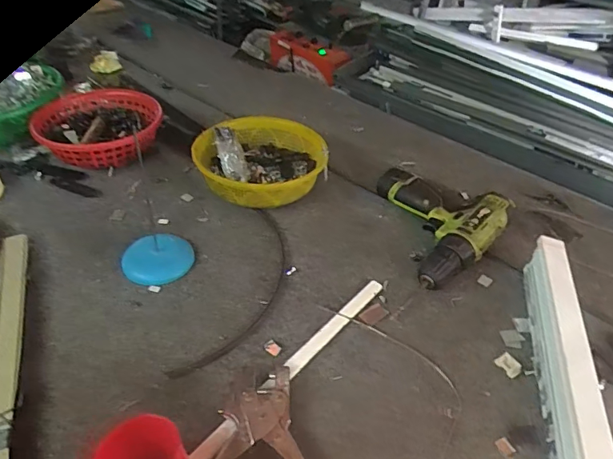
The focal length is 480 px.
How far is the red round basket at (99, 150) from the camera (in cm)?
71.5
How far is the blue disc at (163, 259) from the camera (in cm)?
60.6
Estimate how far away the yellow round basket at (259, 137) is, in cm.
71.7
